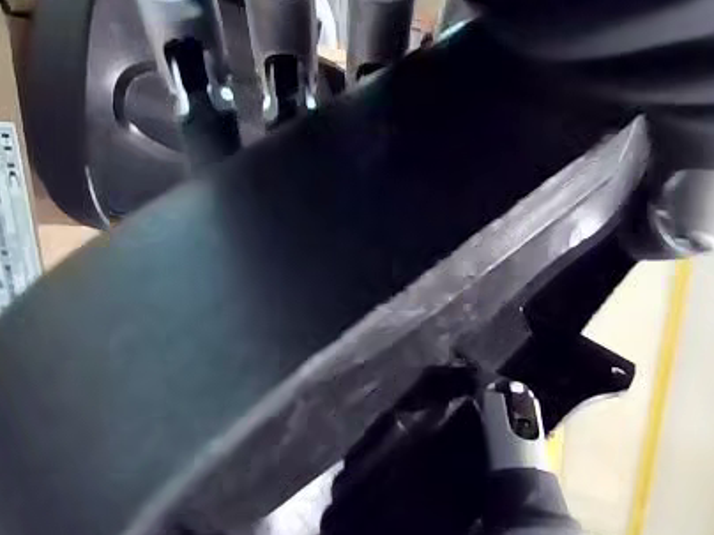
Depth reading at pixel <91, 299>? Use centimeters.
Roughly 7.1 centimetres from the viewpoint.
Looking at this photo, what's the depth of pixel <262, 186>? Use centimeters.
About 8.1 centimetres from the camera.
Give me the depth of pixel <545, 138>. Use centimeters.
About 8.3 centimetres from the camera.
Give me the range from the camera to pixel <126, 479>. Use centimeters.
Approximately 6.1 centimetres.
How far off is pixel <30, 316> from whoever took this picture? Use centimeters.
About 7.0 centimetres from the camera.
